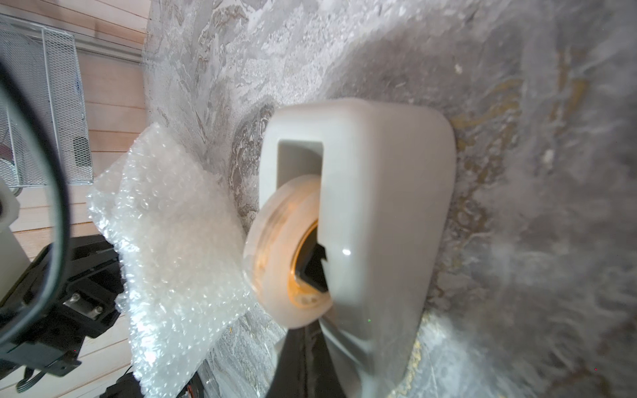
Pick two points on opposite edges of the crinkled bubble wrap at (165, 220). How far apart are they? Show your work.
Actual span ≈ 17.8 cm
Opposite edges: (141, 133), (204, 357)
Apparent span = √((204 − 141)² + (357 − 133)²) = 233 px
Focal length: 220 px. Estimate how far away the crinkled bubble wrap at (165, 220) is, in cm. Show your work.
Depth = focal length × actual span / apparent span = 220 × 17.8 / 233 = 16.8 cm
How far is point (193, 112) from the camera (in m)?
0.310
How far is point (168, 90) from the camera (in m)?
0.413
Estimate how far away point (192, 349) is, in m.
0.175
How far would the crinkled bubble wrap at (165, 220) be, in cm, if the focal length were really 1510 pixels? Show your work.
Depth = focal length × actual span / apparent span = 1510 × 17.8 / 233 = 115.4 cm
